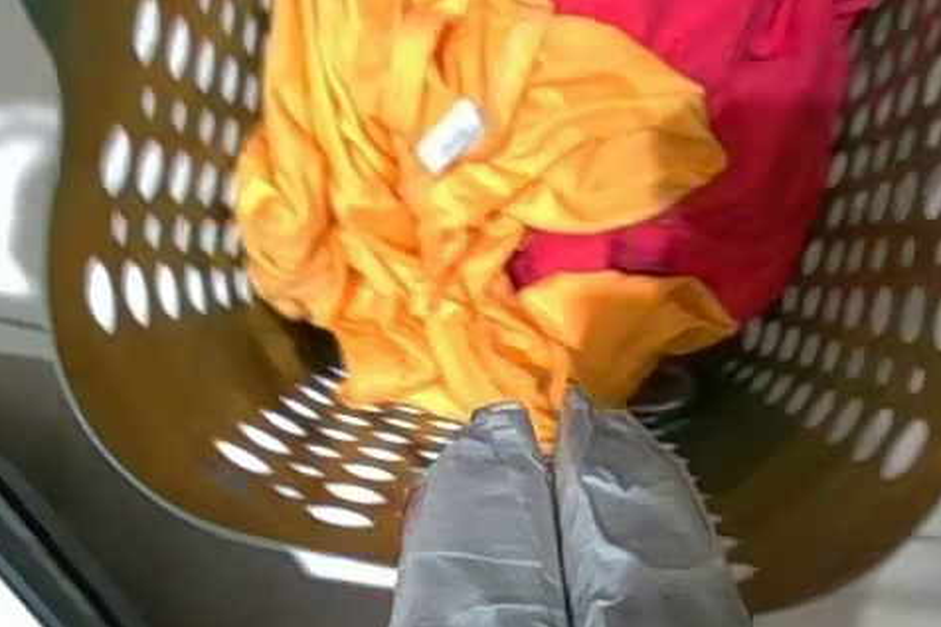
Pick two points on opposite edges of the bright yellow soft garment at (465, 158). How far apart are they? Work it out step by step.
Actual span ~ 16.2 cm
Endpoints: (260, 124), (681, 195)
Apparent span = sqrt((681 - 260)**2 + (195 - 124)**2) = 427 px
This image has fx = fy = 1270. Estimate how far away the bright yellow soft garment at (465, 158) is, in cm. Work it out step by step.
Depth = focal length * actual span / apparent span = 1270 * 16.2 / 427 = 48.2 cm
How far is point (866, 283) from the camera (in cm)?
45.3
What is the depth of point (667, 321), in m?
0.55
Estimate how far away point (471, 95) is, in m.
0.46
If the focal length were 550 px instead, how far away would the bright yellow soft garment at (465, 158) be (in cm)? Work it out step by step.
Depth = focal length * actual span / apparent span = 550 * 16.2 / 427 = 20.9 cm
